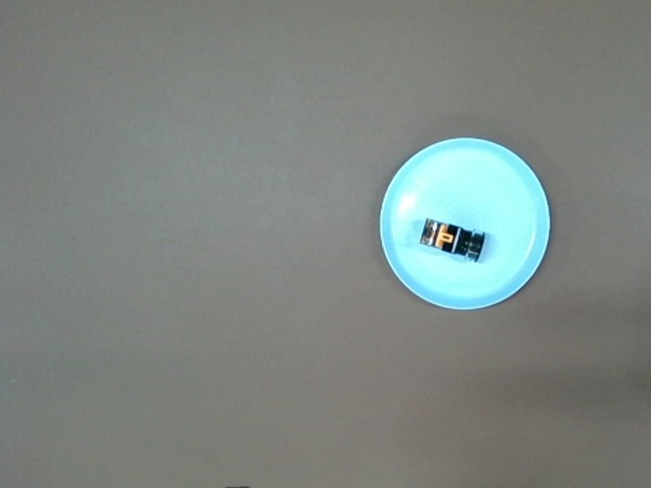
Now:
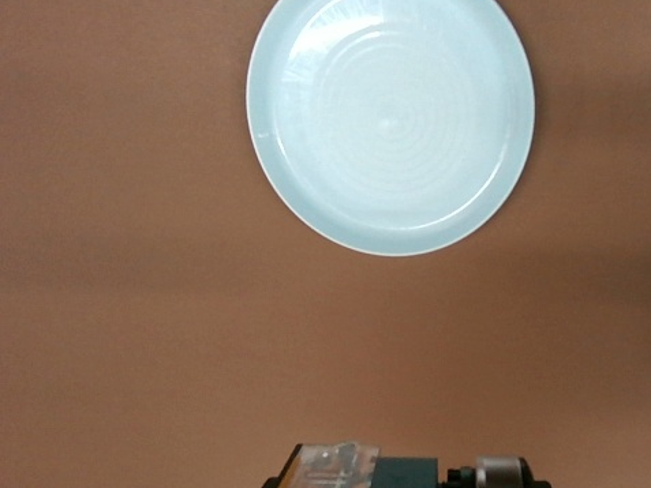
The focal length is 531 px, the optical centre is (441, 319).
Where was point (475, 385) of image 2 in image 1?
[513, 408]
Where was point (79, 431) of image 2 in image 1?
[214, 450]
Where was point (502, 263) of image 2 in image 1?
[531, 318]
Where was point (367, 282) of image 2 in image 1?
[441, 331]
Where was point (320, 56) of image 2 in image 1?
[423, 191]
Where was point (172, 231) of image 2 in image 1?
[315, 295]
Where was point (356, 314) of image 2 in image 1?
[432, 354]
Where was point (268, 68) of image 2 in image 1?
[394, 197]
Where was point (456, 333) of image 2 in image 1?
[500, 368]
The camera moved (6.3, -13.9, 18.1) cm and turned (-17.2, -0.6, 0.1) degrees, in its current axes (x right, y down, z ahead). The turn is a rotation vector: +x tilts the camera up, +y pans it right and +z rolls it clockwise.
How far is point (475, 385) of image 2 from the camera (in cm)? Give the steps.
In image 1: (513, 408)
Lens distortion: small
With the camera's turn undone = (513, 408) rotated by (17.2, 0.6, -0.1) degrees = (518, 247)
Parallax in y = 247 - 385 = -138 px
Pixels from centre = 247 - 319 = -72 px
Depth = (focal length * move down - pixels from centre * move ahead) / parallax = (531 * (-13.9) - (-72) * 18.1) / (-138) = (-7380.9 - (-1303.2)) / (-138) = -6077.7 / (-138) = 44.0 cm
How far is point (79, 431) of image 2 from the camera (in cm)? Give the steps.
In image 1: (214, 450)
Lens distortion: small
With the camera's turn undone = (214, 450) rotated by (17.2, 0.6, -0.1) degrees = (227, 288)
Parallax in x = 227 - 79 = 148 px
Pixels from centre = 227 - 441 = -214 px
Depth = (focal length * move right - pixels from centre * move ahead) / parallax = (531 * 6.3 - (-214) * 18.1) / 148 = (3345.3 - (-3873.4)) / 148 = 7218.7 / 148 = 48.8 cm
